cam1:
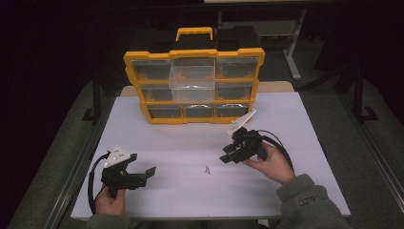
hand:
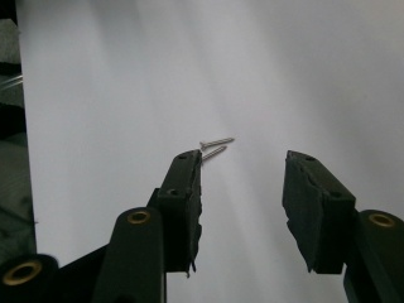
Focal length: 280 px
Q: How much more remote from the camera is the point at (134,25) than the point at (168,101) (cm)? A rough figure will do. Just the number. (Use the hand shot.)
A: 4
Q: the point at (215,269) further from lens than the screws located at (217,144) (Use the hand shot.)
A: no
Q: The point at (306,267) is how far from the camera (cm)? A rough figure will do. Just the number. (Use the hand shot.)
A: 16
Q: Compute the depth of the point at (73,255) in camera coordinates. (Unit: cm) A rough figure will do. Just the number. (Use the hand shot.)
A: 19
